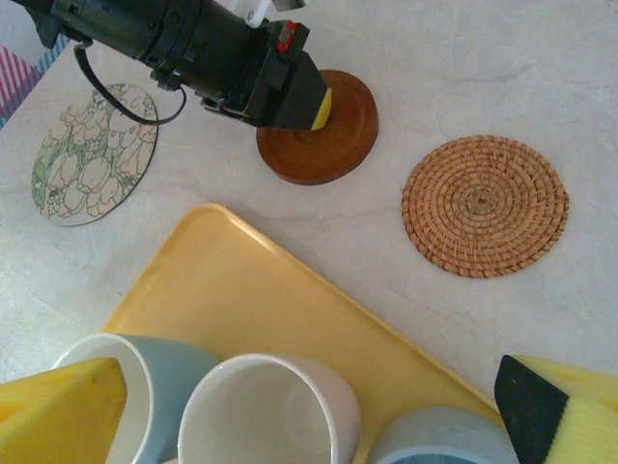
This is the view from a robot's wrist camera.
**After a horizontal flip of this frame, like a selfie preview, where would the floral coaster near (95, 154) appear: right or left?**
Right.

**If something struck the round brown coaster near (486, 202) on its right as seen in the photo, would the round brown coaster near (486, 202) move toward the middle or the edge of the frame?**
The middle.

**If the pale blue cup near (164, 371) is the target, is a rightward correction in the camera view the wrong move?**
Yes.

